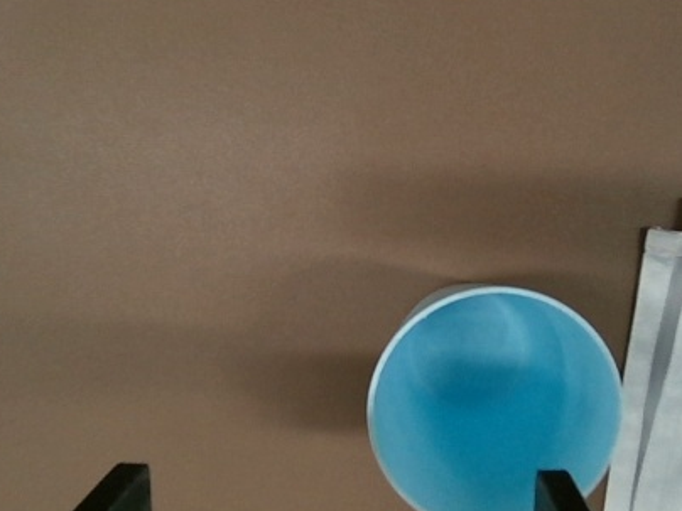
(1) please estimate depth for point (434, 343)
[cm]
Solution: 27.7
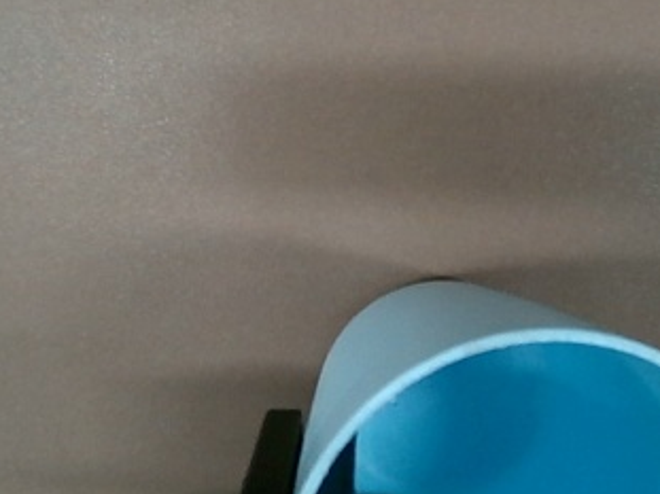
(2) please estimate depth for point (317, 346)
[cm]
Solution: 20.1
